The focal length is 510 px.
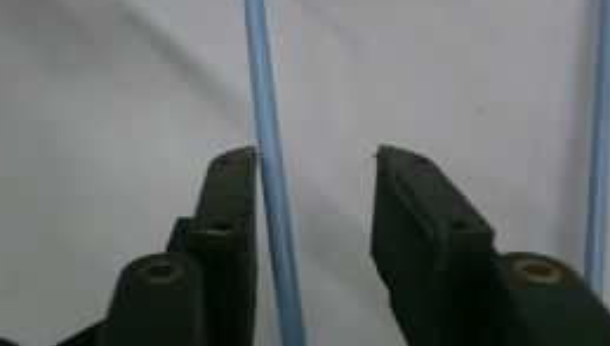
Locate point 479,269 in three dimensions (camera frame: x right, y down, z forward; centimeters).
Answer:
(2.5, 1.4, 7.6)

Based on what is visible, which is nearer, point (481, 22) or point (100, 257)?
point (100, 257)

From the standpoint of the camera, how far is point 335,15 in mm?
151

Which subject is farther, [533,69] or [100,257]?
[533,69]

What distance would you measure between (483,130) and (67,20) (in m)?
0.124

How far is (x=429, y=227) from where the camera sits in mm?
78

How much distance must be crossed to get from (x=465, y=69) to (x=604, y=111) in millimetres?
39

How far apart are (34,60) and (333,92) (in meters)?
0.087

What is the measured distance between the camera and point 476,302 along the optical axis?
0.077 metres

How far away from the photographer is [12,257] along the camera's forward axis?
0.127 meters

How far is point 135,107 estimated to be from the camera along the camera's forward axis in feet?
0.459

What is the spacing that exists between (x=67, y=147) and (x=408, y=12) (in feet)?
0.344

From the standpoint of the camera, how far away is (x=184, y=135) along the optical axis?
13.9 centimetres

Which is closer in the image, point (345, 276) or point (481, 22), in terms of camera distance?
point (345, 276)

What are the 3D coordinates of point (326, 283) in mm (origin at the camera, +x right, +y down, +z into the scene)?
(5, 28, 130)

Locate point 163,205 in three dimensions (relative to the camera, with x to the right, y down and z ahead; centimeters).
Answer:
(-3.7, 0.9, 13.3)

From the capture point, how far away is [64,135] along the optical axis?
137 mm

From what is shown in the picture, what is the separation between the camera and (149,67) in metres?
0.144

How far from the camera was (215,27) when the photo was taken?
0.148 meters

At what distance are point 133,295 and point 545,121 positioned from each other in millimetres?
123

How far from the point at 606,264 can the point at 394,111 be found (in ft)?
0.216
